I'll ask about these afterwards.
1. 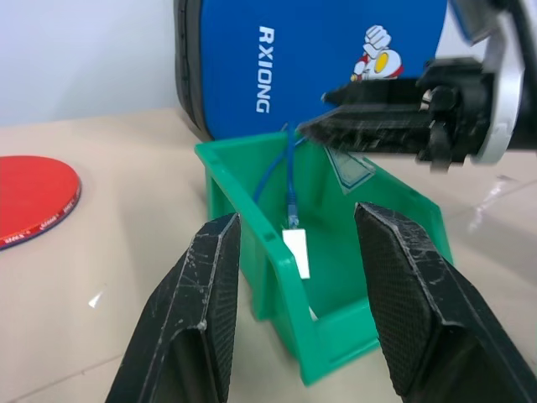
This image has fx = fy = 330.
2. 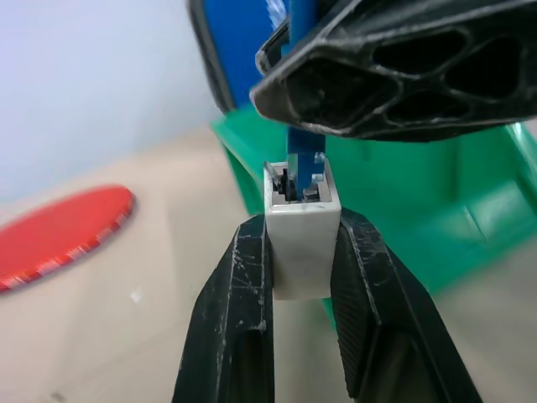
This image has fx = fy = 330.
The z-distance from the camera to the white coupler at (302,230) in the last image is 3 in.
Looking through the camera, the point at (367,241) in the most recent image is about 3 in away.
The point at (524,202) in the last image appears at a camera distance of 6 in.
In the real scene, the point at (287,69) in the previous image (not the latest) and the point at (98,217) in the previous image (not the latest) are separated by 10 in, point to point.
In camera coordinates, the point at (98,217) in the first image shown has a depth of 12 in.
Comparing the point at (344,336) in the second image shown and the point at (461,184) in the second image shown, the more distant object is the point at (461,184) in the second image shown.
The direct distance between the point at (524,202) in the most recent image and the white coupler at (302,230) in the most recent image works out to 5 in.
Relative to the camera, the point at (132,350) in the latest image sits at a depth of 7 in.
